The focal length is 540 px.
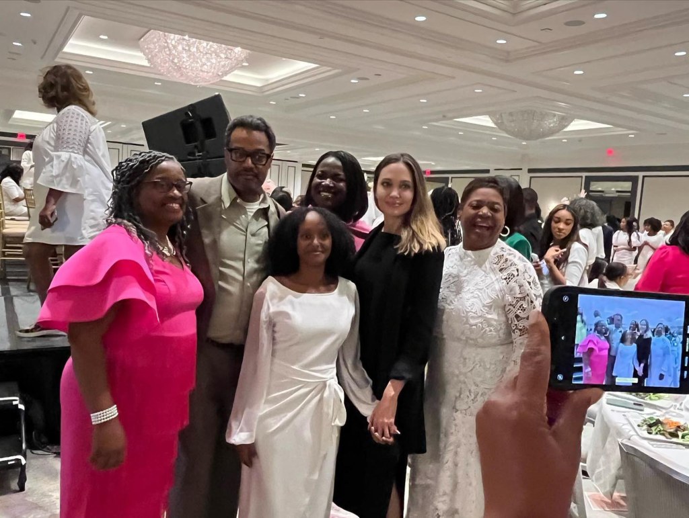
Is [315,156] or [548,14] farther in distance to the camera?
[315,156]

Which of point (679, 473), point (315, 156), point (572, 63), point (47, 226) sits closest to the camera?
point (679, 473)

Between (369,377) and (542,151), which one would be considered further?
(542,151)

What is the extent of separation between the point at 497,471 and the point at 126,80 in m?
9.85

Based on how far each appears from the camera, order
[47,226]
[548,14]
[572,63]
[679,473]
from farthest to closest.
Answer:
[572,63] > [548,14] > [47,226] > [679,473]

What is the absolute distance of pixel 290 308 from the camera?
5.74 ft

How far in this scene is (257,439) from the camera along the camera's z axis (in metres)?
1.78

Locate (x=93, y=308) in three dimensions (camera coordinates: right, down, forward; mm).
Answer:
(-626, 122, 1354)

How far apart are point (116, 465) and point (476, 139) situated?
14019mm

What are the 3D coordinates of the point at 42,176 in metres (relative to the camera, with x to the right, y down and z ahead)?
(-1.55, -0.42, 2.79)

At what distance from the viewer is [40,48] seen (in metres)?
7.08

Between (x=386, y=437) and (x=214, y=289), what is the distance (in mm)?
751

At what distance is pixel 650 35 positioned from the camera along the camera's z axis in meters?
5.59

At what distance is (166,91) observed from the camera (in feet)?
32.7

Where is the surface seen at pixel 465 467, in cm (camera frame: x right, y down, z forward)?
(42, 72, 187)

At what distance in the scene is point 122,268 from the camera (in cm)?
138

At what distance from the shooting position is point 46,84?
2793 millimetres

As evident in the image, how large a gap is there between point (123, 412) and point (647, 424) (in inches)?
79.1

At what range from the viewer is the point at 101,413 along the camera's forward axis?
139 cm

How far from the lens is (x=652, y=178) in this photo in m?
13.7

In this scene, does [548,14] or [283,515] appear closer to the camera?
[283,515]

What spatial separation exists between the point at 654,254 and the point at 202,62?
5.16m

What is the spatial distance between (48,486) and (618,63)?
23.6ft
